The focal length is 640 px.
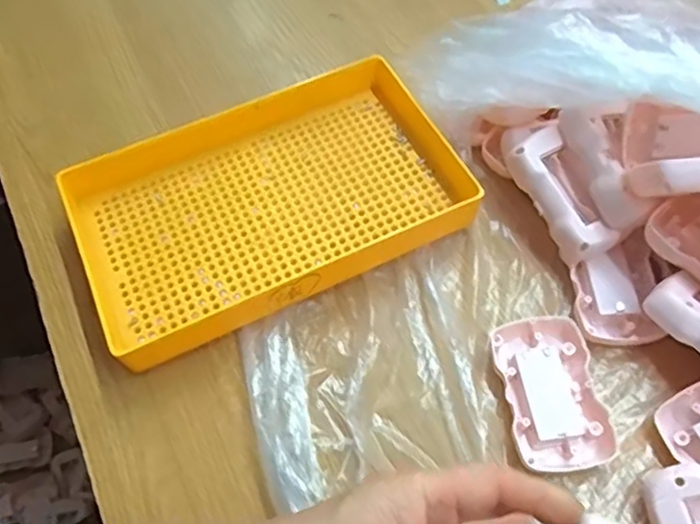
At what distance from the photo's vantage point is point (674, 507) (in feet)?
1.067

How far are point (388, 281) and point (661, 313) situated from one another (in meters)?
0.160

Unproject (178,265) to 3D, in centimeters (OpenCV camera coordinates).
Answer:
(-11.3, 0.3, 41.9)

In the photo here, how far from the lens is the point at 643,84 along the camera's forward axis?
1.161 ft

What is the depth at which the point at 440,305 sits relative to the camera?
15.91 inches

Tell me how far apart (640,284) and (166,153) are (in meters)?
0.326

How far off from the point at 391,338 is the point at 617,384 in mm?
136

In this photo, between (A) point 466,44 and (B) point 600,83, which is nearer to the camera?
(B) point 600,83

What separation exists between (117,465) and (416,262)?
0.713 feet

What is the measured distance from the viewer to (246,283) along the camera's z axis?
1.349 ft

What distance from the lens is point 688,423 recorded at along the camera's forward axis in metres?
0.356

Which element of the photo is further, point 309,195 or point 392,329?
point 309,195

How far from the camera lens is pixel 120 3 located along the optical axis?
1.924 ft

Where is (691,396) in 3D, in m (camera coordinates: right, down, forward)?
(0.191, 0.075, 0.358)

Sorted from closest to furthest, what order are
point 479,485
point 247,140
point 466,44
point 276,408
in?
point 479,485 < point 276,408 < point 466,44 < point 247,140

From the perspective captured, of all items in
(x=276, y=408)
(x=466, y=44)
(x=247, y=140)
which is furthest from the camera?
(x=247, y=140)

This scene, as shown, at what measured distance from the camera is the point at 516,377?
377 mm

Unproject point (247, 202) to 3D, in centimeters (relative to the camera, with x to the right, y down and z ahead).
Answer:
(-7.0, -4.1, 44.1)

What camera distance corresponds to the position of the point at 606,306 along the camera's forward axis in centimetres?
39.4

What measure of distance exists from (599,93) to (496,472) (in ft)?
0.776

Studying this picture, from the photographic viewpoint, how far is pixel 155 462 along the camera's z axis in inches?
14.41

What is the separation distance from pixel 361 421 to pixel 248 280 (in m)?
0.117
